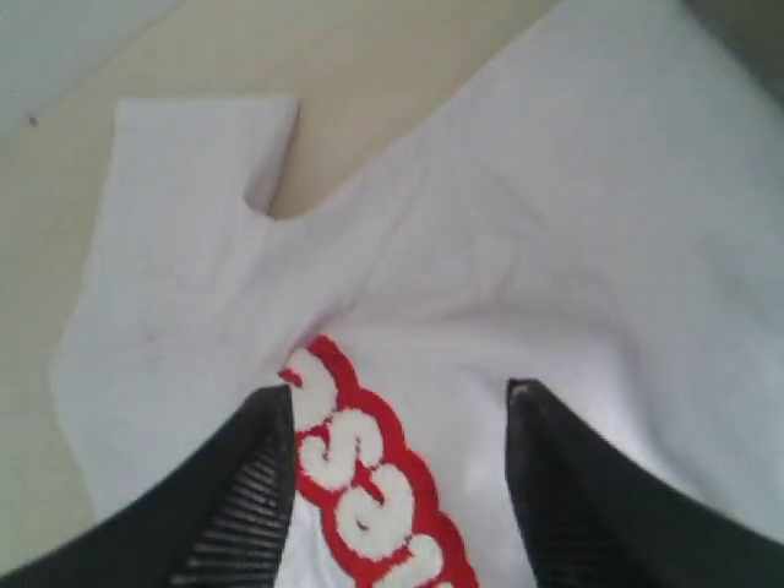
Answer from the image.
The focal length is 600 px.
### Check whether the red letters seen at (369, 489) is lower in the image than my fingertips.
Yes.

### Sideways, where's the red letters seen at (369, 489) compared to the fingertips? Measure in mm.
It's 11mm to the left.

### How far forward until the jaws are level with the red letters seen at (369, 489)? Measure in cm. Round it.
It's 13cm.

